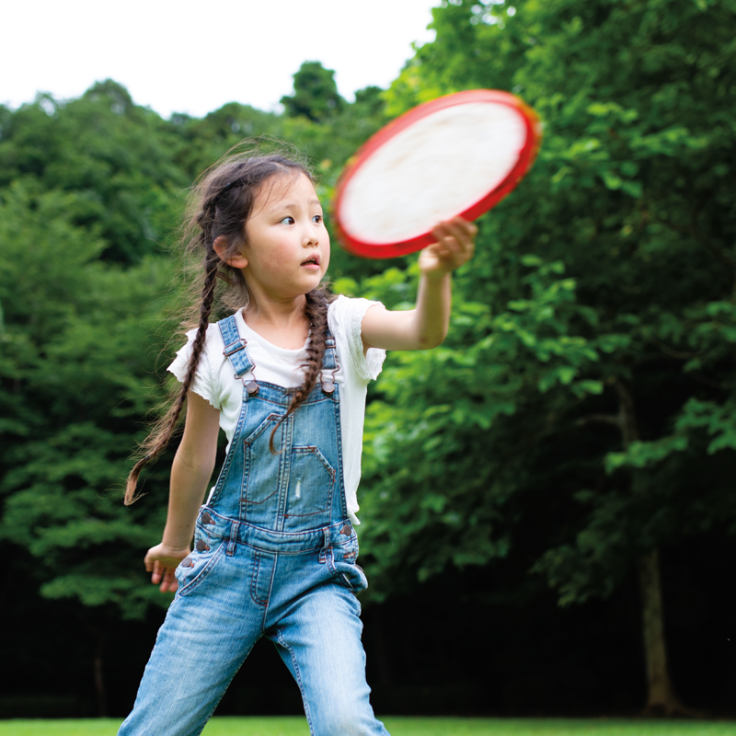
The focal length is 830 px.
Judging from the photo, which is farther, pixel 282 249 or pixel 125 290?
pixel 125 290

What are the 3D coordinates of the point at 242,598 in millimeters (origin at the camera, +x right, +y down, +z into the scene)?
(-316, 579, 2084)

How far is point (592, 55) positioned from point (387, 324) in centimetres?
887

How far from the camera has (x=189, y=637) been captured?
2.06 m

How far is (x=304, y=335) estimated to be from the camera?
2.31 m

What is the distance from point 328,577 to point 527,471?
1127cm

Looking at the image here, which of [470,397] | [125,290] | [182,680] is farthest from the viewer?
[125,290]

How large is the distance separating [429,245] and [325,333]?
0.51 meters

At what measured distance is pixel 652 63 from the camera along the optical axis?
31.1 feet

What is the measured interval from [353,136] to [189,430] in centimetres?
1883

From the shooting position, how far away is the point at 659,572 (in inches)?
580

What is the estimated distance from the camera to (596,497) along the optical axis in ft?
42.1

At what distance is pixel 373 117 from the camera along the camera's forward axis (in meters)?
22.2

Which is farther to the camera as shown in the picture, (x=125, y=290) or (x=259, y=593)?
(x=125, y=290)

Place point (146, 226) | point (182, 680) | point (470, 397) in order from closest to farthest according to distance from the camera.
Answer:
1. point (182, 680)
2. point (470, 397)
3. point (146, 226)

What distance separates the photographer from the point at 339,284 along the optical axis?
31.6ft

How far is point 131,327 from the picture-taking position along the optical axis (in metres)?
19.3

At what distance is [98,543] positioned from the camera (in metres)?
18.1

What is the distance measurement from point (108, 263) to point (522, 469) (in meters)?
18.6

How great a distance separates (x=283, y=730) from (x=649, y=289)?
7662 mm

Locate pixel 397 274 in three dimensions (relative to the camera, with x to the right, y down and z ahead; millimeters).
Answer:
(334, -1044, 9266)

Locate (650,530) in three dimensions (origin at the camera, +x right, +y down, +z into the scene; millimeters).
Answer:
(3893, 2235, 11406)

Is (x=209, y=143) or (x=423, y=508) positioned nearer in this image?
(x=423, y=508)
